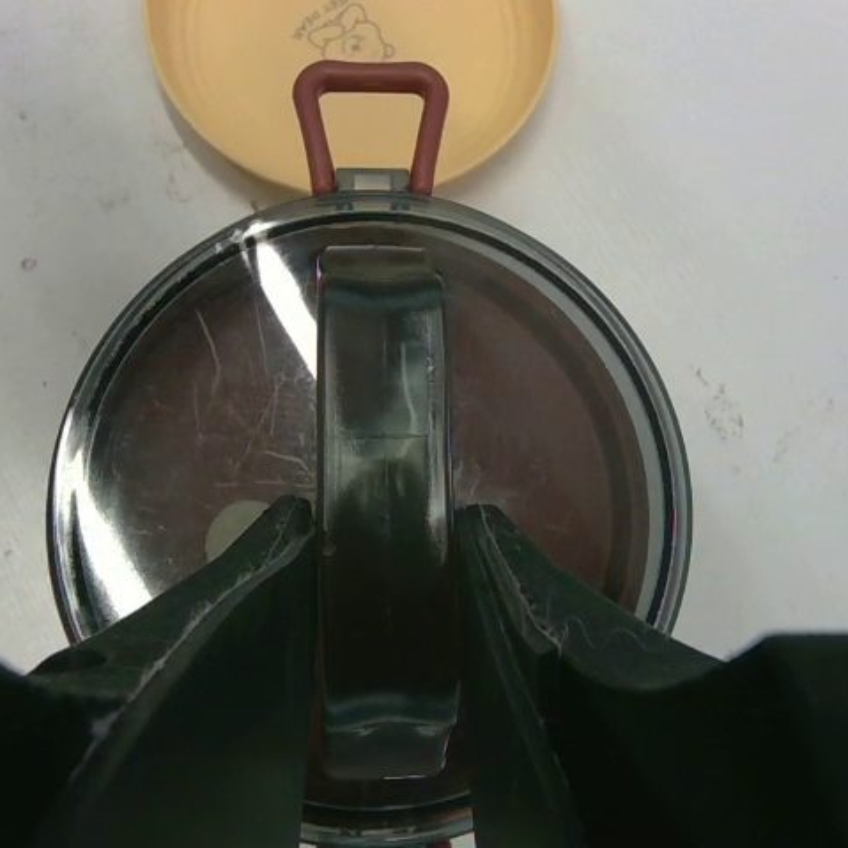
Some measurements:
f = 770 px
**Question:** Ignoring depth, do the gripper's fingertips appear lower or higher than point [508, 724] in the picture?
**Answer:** Higher

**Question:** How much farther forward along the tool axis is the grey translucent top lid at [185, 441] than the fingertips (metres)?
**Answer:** 0.028 metres

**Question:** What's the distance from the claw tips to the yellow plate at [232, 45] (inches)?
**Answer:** 12.7 inches

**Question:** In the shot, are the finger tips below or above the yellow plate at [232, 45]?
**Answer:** Below

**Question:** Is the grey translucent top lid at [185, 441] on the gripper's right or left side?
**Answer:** Left

